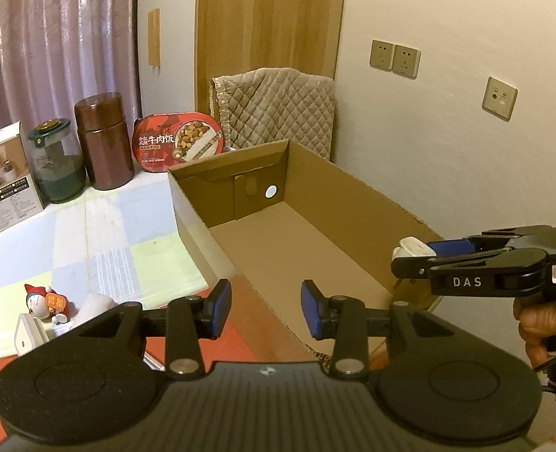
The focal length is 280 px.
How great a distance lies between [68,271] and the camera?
1.166ft

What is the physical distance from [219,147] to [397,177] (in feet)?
1.871

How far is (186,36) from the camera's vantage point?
0.590m

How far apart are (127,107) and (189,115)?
0.960 metres

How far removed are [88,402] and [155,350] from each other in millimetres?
294

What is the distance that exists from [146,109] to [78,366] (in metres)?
1.381

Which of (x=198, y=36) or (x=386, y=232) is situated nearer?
(x=386, y=232)

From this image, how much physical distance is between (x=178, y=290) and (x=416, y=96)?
0.774m

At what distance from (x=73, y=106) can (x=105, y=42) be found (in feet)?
1.172

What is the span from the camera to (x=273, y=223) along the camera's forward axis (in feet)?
1.614

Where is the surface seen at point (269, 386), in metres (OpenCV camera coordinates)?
(-0.002, 0.036, 0.055)

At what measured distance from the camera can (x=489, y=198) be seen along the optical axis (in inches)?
23.91

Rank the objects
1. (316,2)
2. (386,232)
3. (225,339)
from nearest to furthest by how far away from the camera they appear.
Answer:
(225,339) < (386,232) < (316,2)

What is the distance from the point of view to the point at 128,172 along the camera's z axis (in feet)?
1.819

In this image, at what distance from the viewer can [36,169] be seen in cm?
40.5

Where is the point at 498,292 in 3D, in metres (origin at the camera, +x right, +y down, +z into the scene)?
(0.139, 0.043, 0.134)

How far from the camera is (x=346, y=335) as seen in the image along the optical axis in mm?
78

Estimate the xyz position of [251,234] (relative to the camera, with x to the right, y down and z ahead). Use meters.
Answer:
(-0.044, 0.015, 0.464)

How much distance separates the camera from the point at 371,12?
25.94 inches

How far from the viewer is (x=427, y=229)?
1.003 ft

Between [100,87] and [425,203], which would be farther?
[100,87]

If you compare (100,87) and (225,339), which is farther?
(100,87)

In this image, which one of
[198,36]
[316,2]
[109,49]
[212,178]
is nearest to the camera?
[212,178]
